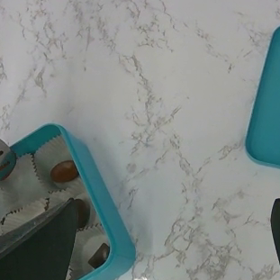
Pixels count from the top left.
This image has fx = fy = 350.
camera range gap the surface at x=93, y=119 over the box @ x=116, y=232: 11.8 cm
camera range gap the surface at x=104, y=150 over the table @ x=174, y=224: 6.9 cm
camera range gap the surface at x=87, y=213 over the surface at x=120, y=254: 6.4 cm
